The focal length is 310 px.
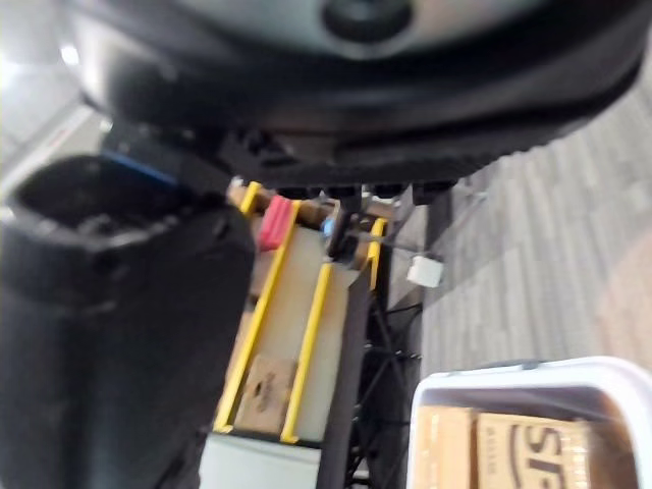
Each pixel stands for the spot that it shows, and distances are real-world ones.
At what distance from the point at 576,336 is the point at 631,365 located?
74.7 cm

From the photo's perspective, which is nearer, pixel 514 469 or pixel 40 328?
pixel 40 328

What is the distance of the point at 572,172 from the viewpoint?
3.218ft

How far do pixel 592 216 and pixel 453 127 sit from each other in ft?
3.575

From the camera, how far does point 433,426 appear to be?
386 millimetres

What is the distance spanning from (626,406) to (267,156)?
296 mm

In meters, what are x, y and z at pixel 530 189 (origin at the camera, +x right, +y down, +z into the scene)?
(0.719, -0.220, 1.132)

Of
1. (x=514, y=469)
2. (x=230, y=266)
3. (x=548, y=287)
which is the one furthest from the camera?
(x=548, y=287)

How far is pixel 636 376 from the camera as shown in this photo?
0.728ft

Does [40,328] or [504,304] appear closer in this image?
[40,328]

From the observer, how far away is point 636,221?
0.759 metres

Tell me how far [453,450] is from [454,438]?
0.012 meters

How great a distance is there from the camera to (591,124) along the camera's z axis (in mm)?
960

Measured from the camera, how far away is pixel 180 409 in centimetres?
6.2

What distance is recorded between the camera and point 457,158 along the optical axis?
0.205 feet

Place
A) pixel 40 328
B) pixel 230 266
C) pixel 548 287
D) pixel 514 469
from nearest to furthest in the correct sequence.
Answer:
1. pixel 40 328
2. pixel 230 266
3. pixel 514 469
4. pixel 548 287

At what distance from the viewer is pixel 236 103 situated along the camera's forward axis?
50mm

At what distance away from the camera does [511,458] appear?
0.272m

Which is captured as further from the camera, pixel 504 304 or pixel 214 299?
pixel 504 304

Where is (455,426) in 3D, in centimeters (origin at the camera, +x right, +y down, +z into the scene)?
(13.7, 19.9, 34.9)

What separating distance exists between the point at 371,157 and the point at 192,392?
60 mm

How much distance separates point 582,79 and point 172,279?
75 millimetres

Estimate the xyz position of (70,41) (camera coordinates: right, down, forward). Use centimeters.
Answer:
(-3.9, -3.1, 4.5)
